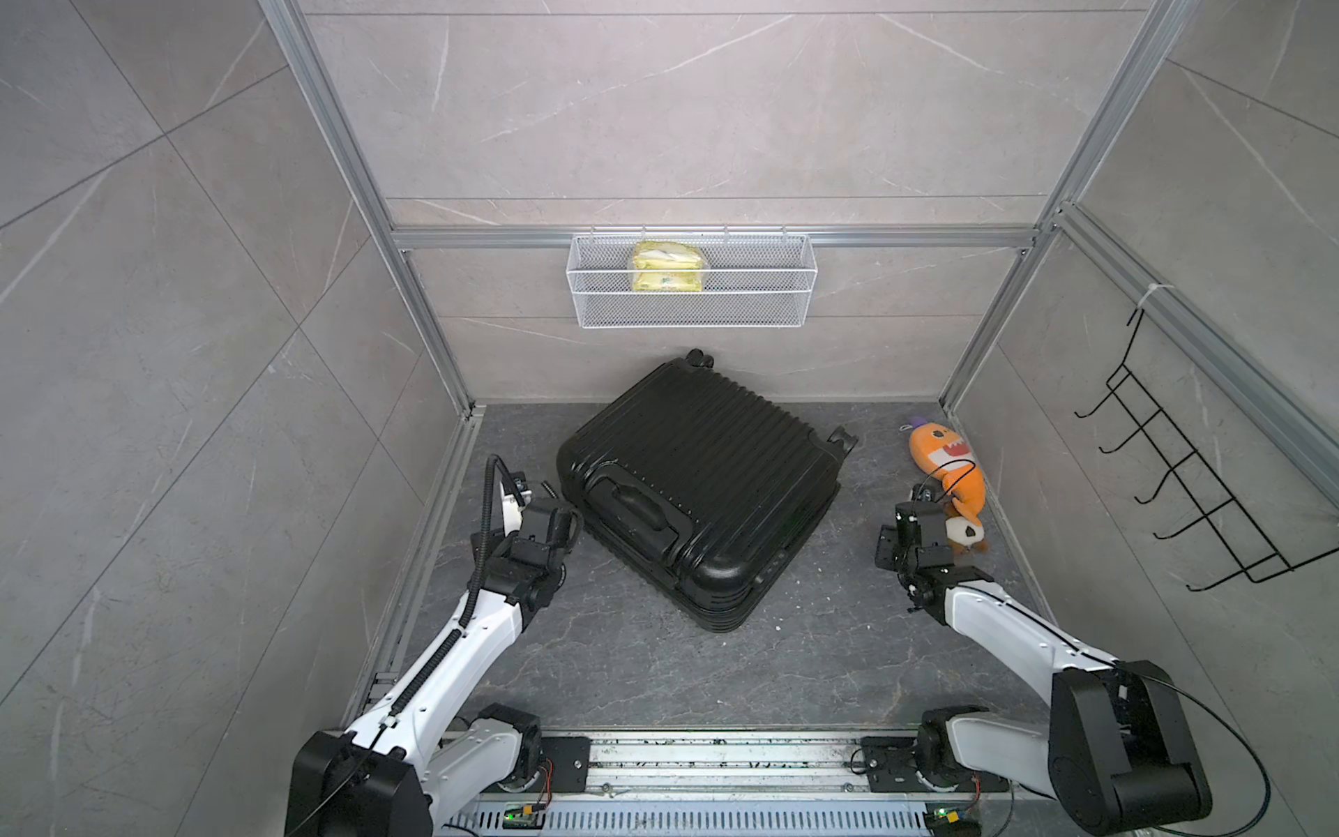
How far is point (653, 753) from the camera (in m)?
0.770
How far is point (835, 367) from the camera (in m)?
1.197
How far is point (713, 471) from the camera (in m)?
0.810
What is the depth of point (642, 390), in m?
0.949
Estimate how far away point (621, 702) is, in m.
0.810
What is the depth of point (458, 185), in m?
0.877
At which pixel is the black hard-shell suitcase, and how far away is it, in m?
(694, 481), 0.808 m
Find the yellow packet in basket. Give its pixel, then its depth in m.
(658, 265), 0.895 m
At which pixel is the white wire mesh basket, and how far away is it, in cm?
(644, 281), 88.1 cm
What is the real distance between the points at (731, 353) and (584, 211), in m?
0.449
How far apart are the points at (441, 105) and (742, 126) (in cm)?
46.8
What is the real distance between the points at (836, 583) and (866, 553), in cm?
9.4
